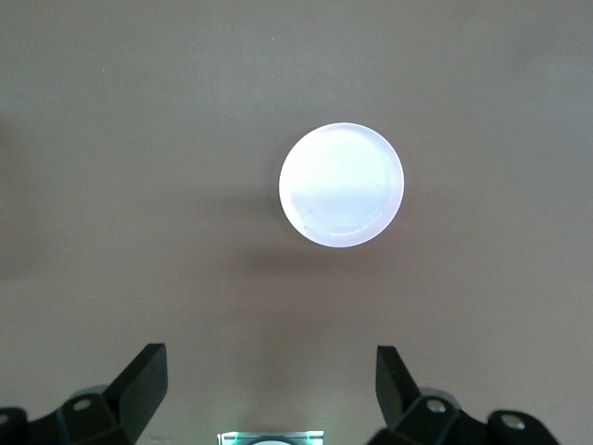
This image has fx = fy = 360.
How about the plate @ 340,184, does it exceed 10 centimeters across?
yes

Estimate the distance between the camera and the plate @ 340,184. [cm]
approximately 54.6 centimeters

